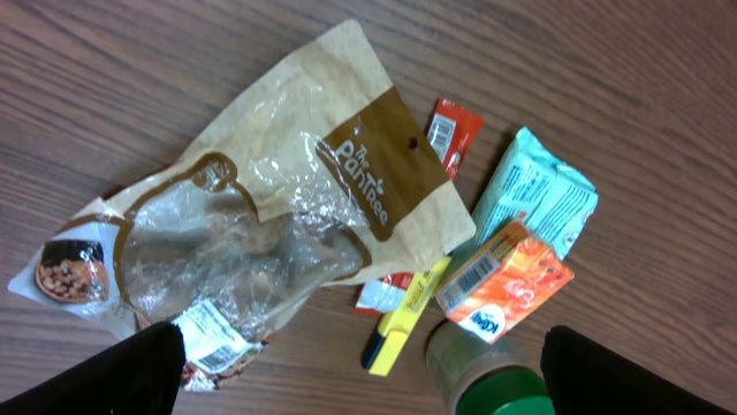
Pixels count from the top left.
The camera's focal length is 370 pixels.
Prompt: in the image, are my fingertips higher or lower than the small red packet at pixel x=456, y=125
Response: lower

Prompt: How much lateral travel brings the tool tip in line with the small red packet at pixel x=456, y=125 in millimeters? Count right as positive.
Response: +56

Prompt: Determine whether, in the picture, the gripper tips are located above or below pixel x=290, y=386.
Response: above

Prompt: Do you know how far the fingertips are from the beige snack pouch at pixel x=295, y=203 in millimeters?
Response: 127

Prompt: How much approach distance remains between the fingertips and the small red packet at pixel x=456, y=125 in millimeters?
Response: 161

